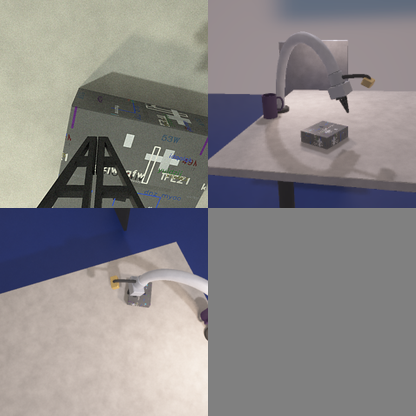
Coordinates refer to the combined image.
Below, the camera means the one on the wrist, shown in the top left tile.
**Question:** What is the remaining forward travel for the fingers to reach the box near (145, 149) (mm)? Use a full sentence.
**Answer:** The gripper's remaining advance to be level with the box near (145, 149) is 42 mm.

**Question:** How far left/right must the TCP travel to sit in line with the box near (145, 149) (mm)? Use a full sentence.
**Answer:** The TCP must translate sideways to align with the box near (145, 149), by 35 mm to the right.

